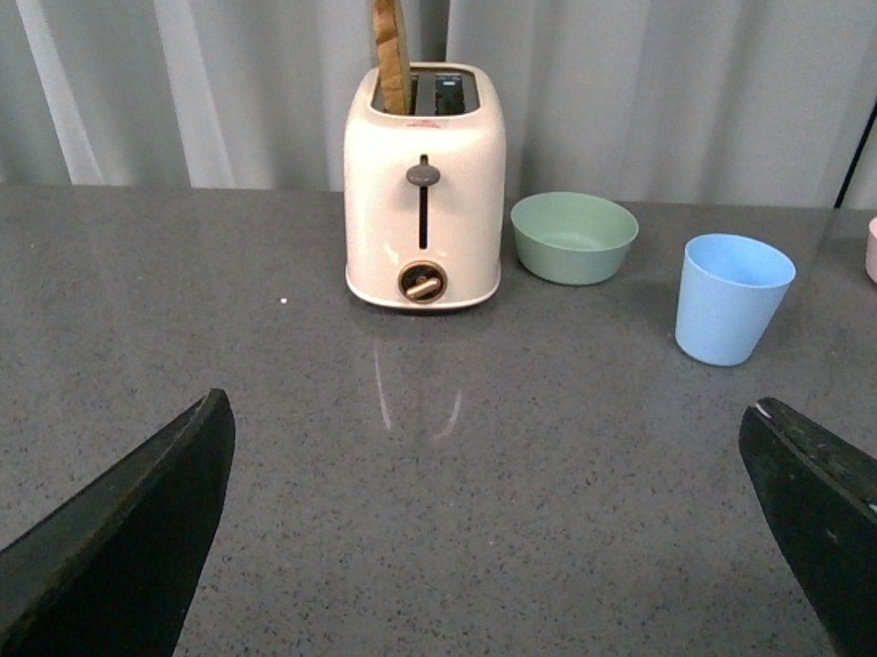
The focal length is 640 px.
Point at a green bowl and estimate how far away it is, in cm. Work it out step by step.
Position in the image: (576, 237)
Edges: (516, 238), (634, 238)
Apparent size = 634 − 516 = 118 px
Real size ≈ 11.5 cm
Distance = focal length × real size ÷ apparent size = 640 × 11.5 ÷ 118 = 62.4 cm
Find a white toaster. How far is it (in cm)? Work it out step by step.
Position in the image: (423, 173)
Edges: (344, 187), (503, 187)
Apparent size = 503 − 344 = 159 px
Real size ≈ 12.1 cm
Distance = focal length × real size ÷ apparent size = 640 × 12.1 ÷ 159 = 48.7 cm
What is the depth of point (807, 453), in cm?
8.4
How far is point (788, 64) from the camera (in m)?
0.665
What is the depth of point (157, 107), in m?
0.731
